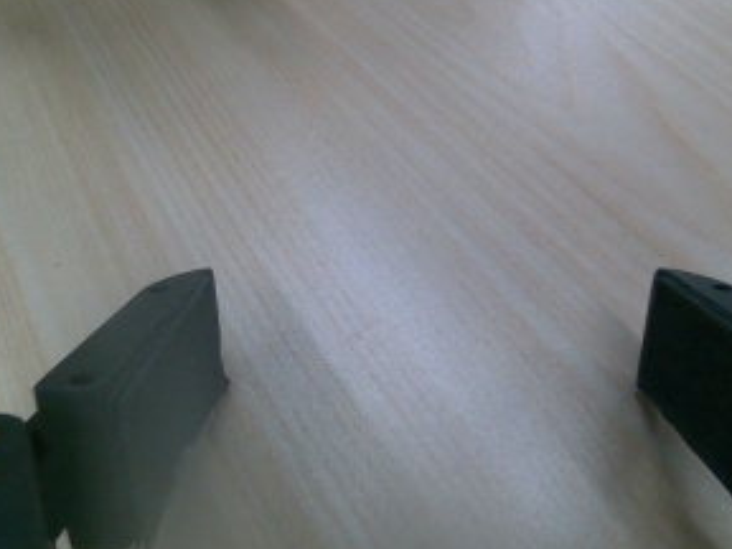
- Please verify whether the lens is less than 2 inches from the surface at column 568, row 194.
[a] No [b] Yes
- a
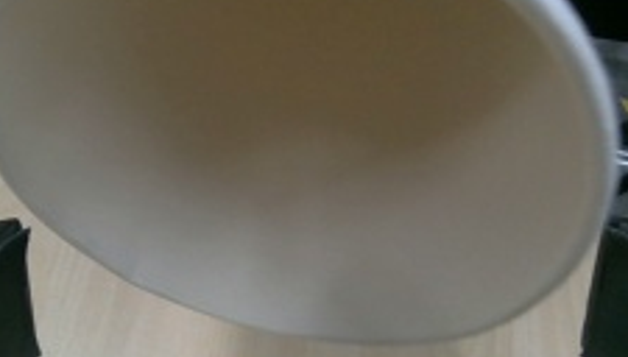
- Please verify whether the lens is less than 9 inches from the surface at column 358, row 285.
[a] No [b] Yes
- b
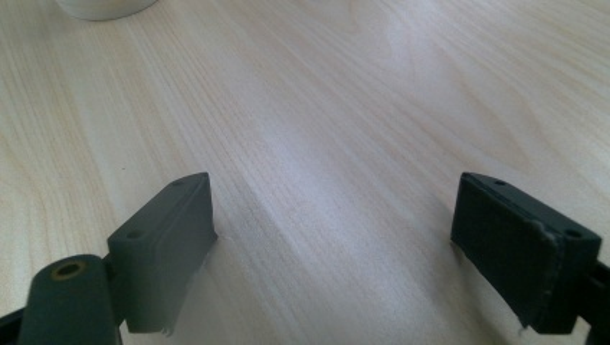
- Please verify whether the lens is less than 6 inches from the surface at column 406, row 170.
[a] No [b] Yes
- b
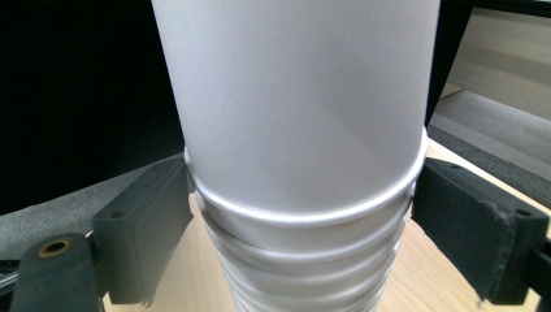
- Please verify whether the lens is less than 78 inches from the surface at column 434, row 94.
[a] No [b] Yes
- b
